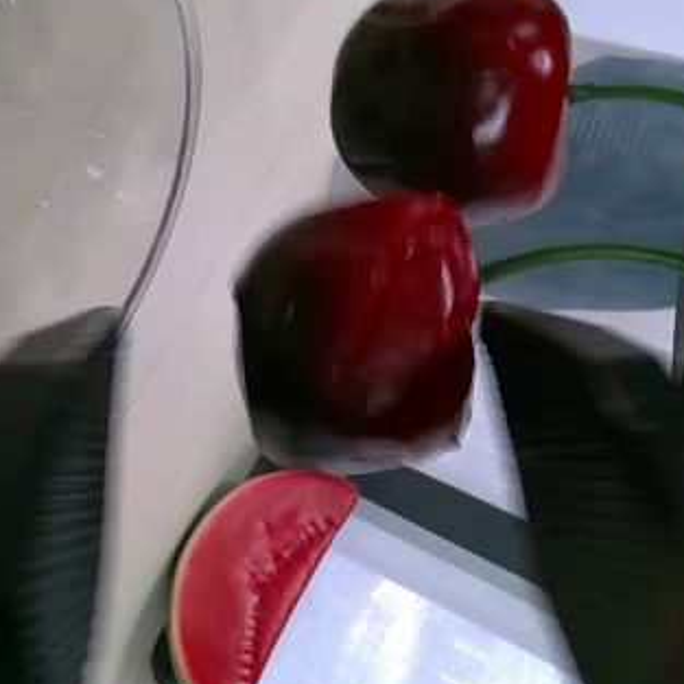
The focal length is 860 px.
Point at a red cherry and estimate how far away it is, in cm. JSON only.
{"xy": [361, 298], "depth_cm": 8.1}
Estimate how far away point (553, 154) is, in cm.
9.7
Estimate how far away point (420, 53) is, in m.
0.093
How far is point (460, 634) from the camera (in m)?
0.748
